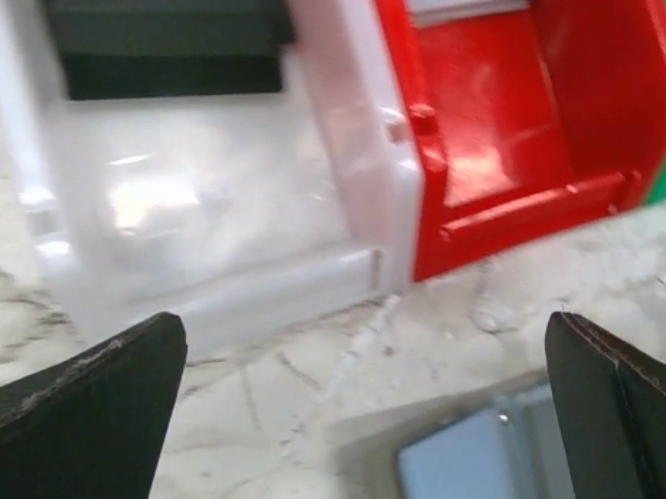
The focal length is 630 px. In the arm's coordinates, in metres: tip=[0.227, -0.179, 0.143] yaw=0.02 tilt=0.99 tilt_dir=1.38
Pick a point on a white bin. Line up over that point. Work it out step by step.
White bin: at (224, 208)
Where the gripper would land: (299, 316)
Offset right in the picture ≈ -0.028 m
Offset up in the picture ≈ 0.046 m
Picture right, in the arm's axes = (cos(yaw), sin(yaw)) = (cos(0.02), sin(0.02)) = (1.000, 0.020)
Picture up, in the arm's axes = (-sin(yaw), cos(yaw)) = (-0.020, 1.000)
Move = offset right × picture right + offset up × picture up = -0.028 × (1.000, 0.020) + 0.046 × (-0.020, 1.000) = (-0.029, 0.045) m
Target = tip + move = (0.227, -0.179) + (-0.029, 0.045) = (0.198, -0.134) m
Distance to move = √((-0.029)² + 0.045²) = 0.054 m
Already lined up (within 0.02 m)? 0.054 ≥ 0.02, so no
